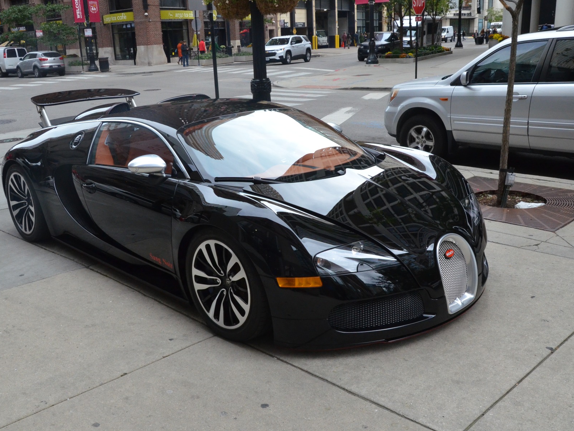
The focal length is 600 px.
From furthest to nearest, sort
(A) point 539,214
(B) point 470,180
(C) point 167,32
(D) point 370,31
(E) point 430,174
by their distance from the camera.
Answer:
(C) point 167,32, (D) point 370,31, (B) point 470,180, (A) point 539,214, (E) point 430,174

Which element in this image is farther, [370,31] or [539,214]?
[370,31]

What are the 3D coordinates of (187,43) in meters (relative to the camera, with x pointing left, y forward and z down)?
(8.34, 49.98, -14.40)

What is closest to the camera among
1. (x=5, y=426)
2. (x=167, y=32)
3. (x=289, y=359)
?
(x=5, y=426)

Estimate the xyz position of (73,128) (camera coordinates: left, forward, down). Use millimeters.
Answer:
(1839, 5132, -747)

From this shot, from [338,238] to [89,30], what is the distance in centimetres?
4005

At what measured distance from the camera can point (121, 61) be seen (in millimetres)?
47544

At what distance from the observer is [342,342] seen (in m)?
3.34

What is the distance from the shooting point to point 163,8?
46.7 meters

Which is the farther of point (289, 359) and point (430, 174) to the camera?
point (430, 174)

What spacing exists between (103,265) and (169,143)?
1.43m

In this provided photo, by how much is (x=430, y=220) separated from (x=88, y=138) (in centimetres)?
283

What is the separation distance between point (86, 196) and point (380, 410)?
9.62 ft

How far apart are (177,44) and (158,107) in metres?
47.0

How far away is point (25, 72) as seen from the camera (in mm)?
36671

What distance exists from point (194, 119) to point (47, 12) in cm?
4771

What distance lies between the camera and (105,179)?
4474 mm

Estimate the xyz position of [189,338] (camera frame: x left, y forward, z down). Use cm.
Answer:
(61, 374, 77)

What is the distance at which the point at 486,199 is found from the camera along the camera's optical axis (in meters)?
6.52

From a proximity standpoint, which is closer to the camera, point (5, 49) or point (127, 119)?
point (127, 119)

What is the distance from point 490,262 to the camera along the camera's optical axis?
4.74 metres

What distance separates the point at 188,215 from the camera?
12.3 feet

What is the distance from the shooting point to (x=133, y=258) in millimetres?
4323
